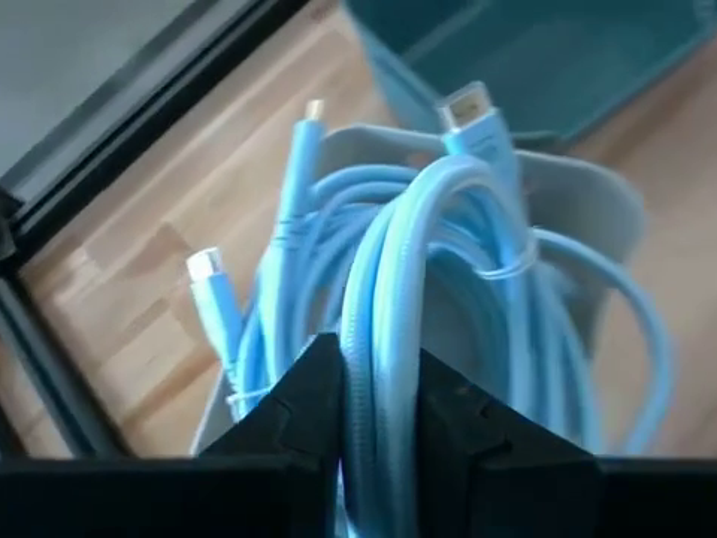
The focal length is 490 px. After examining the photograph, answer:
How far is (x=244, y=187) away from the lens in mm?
309

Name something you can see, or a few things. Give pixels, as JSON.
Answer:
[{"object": "light-blue USB cable", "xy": [438, 260]}, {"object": "pale bin", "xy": [572, 196]}]

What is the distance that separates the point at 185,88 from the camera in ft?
1.071

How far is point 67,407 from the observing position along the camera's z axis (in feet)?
0.877

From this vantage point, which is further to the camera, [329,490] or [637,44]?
[637,44]

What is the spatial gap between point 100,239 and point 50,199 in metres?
0.049

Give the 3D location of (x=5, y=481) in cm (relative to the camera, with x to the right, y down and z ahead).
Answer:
(-2.6, 1.6, 3.3)

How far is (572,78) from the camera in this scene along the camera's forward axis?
30.9 cm

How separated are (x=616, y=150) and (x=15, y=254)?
381mm

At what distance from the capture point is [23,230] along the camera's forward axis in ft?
1.006

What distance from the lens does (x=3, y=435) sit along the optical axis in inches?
10.52

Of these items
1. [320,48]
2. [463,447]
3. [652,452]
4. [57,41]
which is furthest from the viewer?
[57,41]

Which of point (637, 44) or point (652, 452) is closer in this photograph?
point (652, 452)

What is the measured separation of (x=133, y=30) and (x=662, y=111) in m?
1.714

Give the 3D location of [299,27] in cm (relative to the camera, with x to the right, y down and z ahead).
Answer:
(-4.3, -17.4, 34.6)

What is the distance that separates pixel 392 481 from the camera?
0.081 metres

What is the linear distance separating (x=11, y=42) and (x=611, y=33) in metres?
1.987

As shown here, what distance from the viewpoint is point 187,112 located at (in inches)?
13.13
